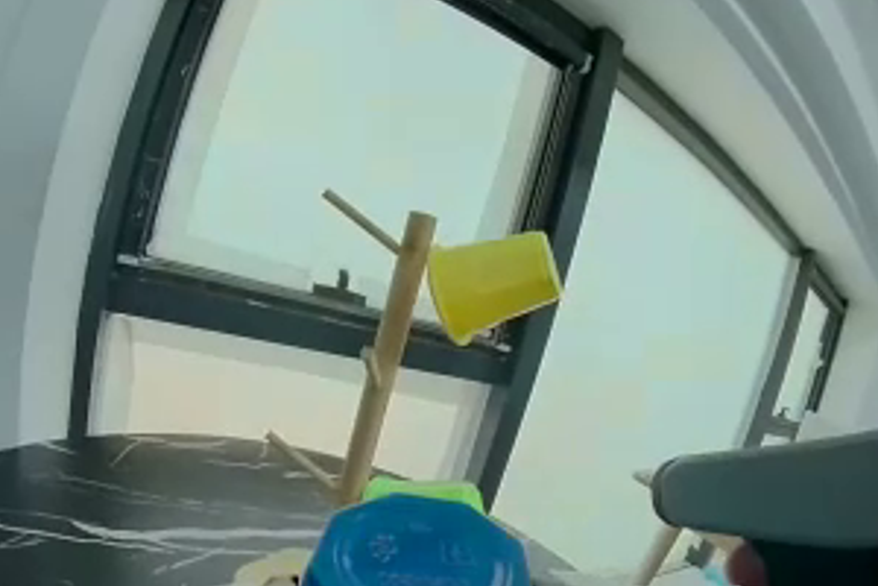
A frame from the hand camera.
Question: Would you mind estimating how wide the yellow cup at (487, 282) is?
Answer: 5.2 centimeters

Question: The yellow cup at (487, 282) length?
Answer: 7.9 centimeters

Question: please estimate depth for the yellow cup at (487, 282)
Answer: 28.0 centimeters

